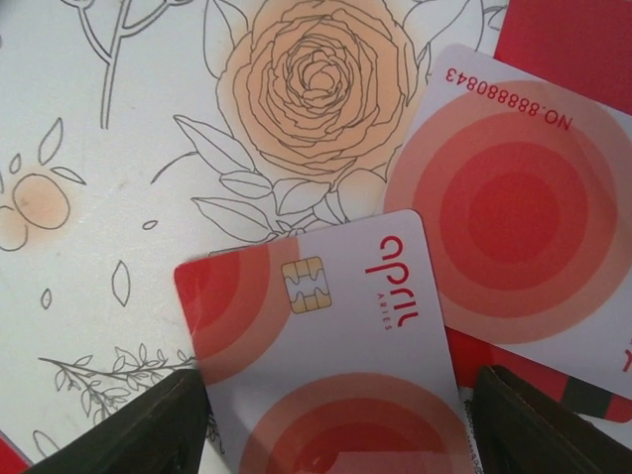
Prompt: Seen from the wrist camera, is moving the red striped card near <627, 48> toward the pale chip card near <339, 325> a move to the right or to the left?
Response: left

Prompt: Does the red striped card near <627, 48> need to move down or up in the image so that it reaches the pale chip card near <339, 325>?
Response: down

Prompt: Would a 1 centimeter advance of the gripper leave its fingertips short of the spot where they're even with the red striped card near <627, 48>?
Response: yes

